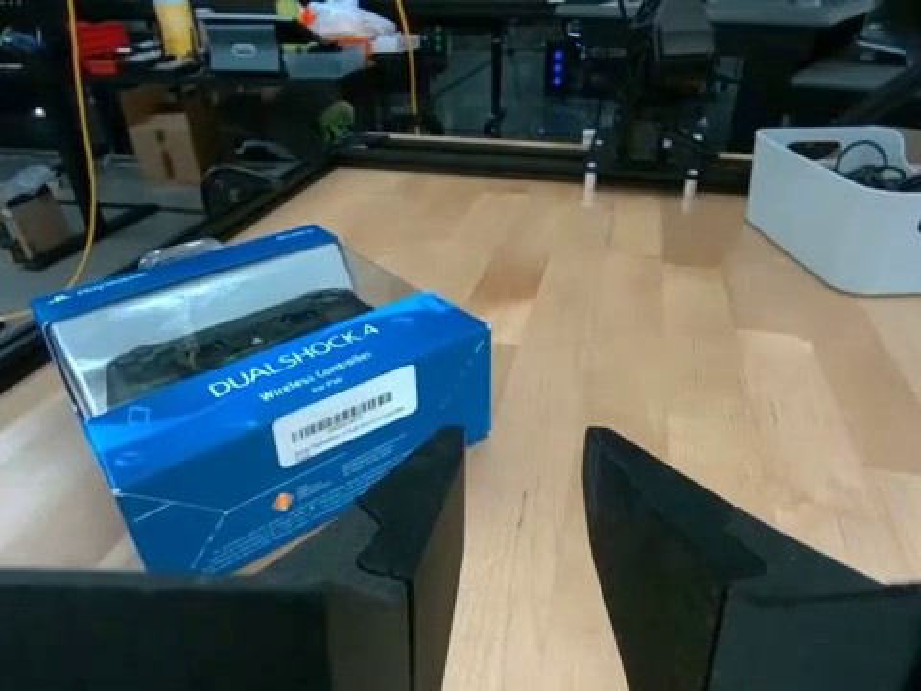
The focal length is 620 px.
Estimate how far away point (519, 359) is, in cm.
39.8
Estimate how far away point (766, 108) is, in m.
1.039
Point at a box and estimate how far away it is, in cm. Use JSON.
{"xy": [244, 440], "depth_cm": 23.5}
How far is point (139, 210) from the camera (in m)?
3.140
